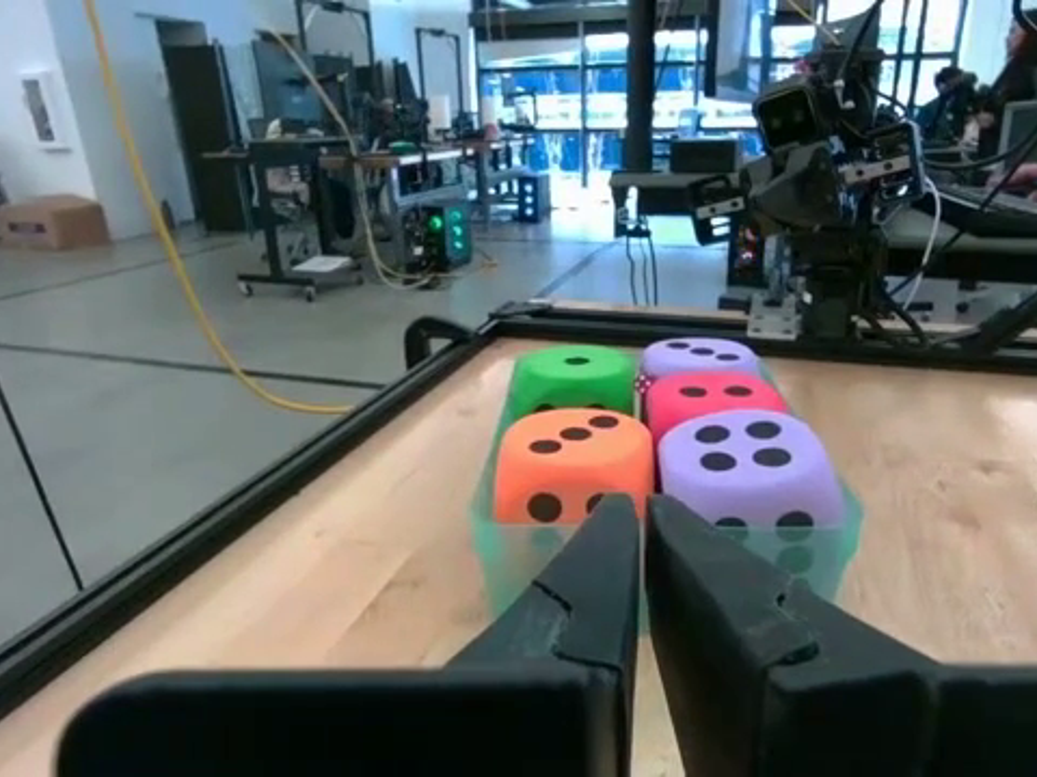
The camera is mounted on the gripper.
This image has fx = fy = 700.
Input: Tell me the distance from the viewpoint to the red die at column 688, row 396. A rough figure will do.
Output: 42 cm
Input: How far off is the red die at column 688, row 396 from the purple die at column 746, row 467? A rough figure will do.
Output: 11 cm
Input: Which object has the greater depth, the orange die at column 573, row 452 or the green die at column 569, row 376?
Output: the green die
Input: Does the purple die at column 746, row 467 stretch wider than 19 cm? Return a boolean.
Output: false
